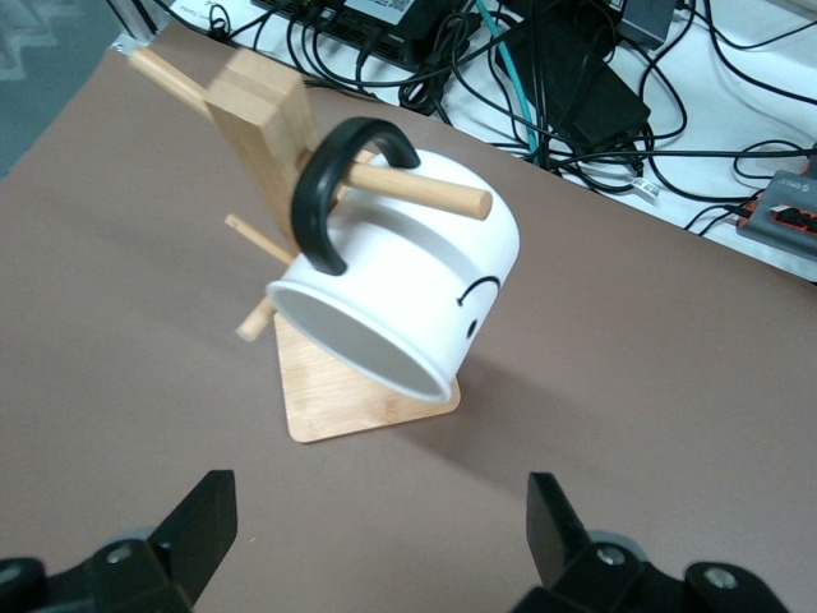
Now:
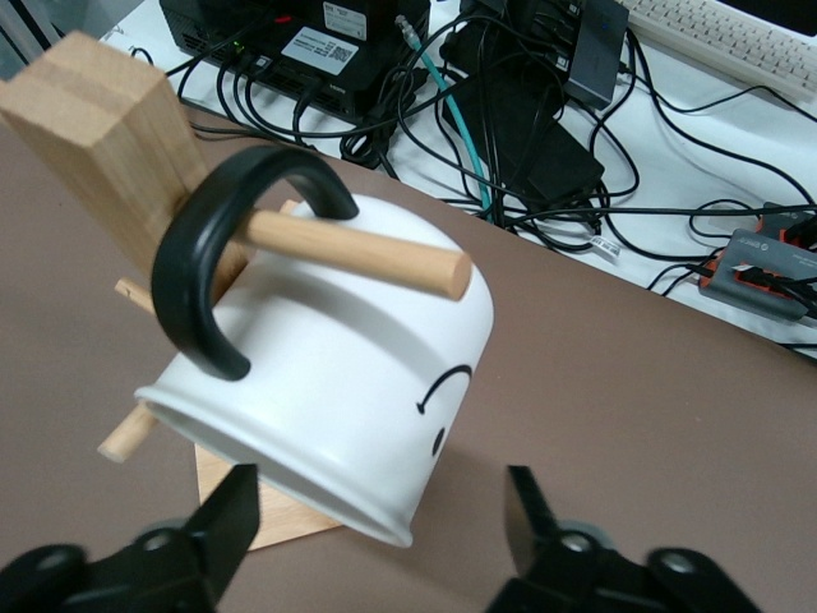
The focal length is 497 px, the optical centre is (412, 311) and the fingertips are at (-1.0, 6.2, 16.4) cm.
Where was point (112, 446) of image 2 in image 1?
[246, 328]
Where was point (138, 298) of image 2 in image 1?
[242, 229]
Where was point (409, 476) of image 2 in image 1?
[450, 346]
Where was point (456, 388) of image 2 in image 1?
[487, 293]
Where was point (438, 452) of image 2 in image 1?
[472, 337]
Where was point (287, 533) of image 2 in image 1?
[354, 426]
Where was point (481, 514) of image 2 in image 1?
[516, 420]
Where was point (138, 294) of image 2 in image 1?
[243, 226]
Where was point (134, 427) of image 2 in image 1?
[259, 317]
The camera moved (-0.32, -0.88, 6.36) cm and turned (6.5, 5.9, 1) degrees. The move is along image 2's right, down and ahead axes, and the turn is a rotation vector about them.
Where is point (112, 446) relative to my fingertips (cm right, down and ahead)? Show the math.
Match in image 1: (246, 328)
Lens distortion: small
With the camera's turn undone = (246, 328) rotated by (-6.5, -5.9, -1) degrees = (185, 390)
Disparity in x = 185 − 112 = 73 px
Pixels from centre = 185 − 412 = -227 px
Depth = (focal length × move right − pixels from centre × move ahead) / disparity = (497 × (-0.32) − (-227) × 6.36) / 73 = (-159.04 − (-1443.72)) / 73 = 1284.68 / 73 = 17.6 cm
Right of the camera = (x − centre x) × depth / focal length = (112 − 412) × 17.6 / 497 = -10.6 cm
Down from the camera = (y − centre y) × depth / focal length = (446 − 311) × 17.6 / 497 = 4.8 cm
Offset = (right, down, depth) − fingertips = (-10.6, 4.8, 17.6) − (-1.0, 6.2, 16.4) = (-9.6, -1.4, 1.2) cm
If I closed now, would that point be between the fingertips? no
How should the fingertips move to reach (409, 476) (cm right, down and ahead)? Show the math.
Match in image 1: (450, 346)
Lens distortion: small
With the camera's turn undone = (450, 346) rotated by (-6.5, -5.9, -1) degrees = (400, 403)
Disparity in y = 403 − 476 = -73 px
Pixels from centre = 403 − 311 = 92 px
Depth = (focal length × move down − pixels from centre × move ahead) / disparity = (497 × (-0.88) − 92 × 6.36) / (-73) = (-437.36 − 585.12) / (-73) = -1022.48 / (-73) = 14.0 cm
Right of the camera = (x − centre x) × depth / focal length = (409 − 412) × 14.0 / 497 = -0.1 cm
Down from the camera = (y − centre y) × depth / focal length = (476 − 311) × 14.0 / 497 = 4.6 cm
Offset = (right, down, depth) − fingertips = (-0.1, 4.6, 14.0) − (-1.0, 6.2, 16.4) = (0.9, -1.6, -2.4) cm
If I closed now, would that point be between the fingertips? maybe
